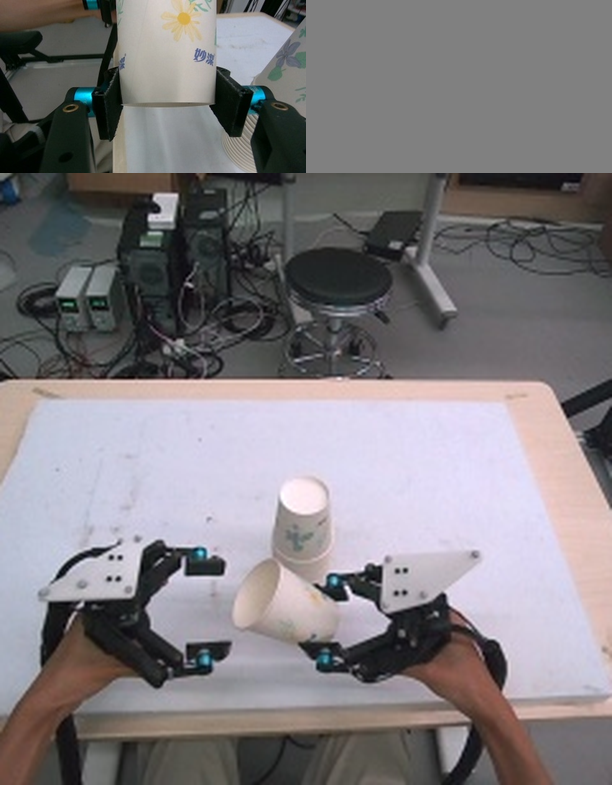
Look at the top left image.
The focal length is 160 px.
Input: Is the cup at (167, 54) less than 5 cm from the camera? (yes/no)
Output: No
